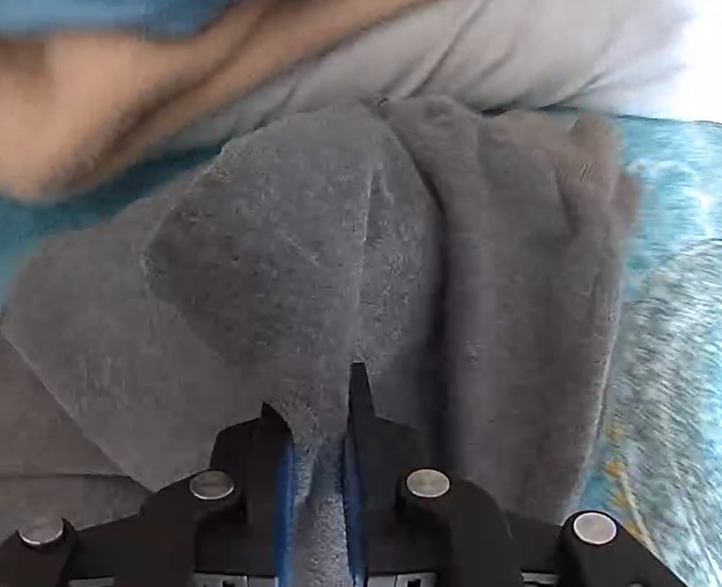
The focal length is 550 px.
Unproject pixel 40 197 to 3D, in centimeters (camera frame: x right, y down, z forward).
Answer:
(-13.1, -3.7, 19.2)

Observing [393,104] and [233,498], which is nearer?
[233,498]

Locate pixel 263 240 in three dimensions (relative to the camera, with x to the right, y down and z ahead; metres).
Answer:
(-0.022, -0.012, 0.120)

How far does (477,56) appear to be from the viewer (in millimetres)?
204

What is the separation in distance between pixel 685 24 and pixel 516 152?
0.125 metres

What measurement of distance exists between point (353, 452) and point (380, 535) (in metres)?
0.021

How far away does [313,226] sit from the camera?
125 millimetres

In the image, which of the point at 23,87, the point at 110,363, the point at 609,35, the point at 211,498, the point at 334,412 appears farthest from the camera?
the point at 609,35

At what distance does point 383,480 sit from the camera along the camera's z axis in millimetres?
87

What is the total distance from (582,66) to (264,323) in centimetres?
17.8

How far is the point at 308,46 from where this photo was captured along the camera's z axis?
19.7 centimetres

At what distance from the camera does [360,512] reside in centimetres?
8.0

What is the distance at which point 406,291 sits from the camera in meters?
0.149

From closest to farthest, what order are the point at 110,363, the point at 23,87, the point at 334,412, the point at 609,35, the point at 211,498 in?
the point at 211,498 < the point at 334,412 < the point at 110,363 < the point at 23,87 < the point at 609,35

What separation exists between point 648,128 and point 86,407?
0.249 meters

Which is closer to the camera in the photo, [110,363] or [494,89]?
[110,363]

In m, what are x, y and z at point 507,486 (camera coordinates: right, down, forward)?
(0.042, 0.055, 0.145)

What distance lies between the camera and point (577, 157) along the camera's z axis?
191 mm

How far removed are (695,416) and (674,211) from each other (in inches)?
3.38

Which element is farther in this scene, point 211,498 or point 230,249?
point 230,249

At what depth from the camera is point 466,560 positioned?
6.6 centimetres

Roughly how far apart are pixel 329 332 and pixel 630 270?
0.143 meters

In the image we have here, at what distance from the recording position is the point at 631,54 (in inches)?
7.88
